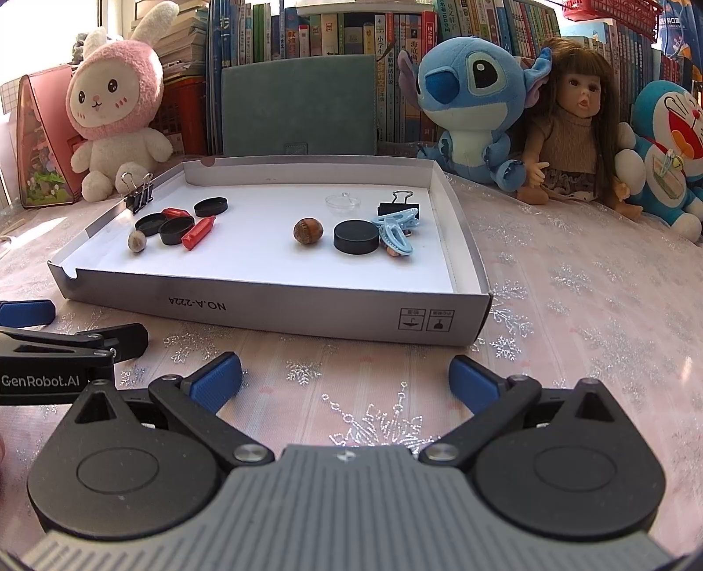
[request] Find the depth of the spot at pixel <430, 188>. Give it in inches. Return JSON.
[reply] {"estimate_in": 13}
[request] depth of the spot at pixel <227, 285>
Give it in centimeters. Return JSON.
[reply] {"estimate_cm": 16}
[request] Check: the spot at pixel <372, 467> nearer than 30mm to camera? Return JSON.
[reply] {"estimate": false}
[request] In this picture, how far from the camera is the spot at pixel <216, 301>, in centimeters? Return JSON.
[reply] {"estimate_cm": 16}
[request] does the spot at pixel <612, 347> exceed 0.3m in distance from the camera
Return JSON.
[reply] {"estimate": false}
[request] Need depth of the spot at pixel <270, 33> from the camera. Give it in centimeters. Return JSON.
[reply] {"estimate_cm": 39}
